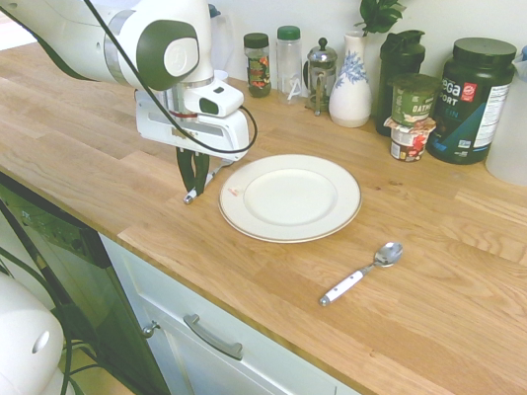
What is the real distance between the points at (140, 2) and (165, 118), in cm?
19.5
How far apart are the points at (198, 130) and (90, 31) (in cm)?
20.5
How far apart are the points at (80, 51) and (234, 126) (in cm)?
21.8
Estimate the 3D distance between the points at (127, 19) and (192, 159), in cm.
25.7
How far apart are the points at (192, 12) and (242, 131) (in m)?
0.180
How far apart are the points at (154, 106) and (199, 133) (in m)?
0.087
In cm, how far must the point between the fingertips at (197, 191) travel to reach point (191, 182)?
2.5
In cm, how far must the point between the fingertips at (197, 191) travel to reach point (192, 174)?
3.7
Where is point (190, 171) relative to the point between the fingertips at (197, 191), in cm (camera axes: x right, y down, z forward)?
-0.5, -3.4, -3.0
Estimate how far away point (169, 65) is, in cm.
47.8
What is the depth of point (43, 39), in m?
0.467
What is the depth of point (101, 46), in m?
0.465
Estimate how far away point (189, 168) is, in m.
0.687
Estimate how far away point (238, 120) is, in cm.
60.6
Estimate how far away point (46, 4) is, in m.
0.440
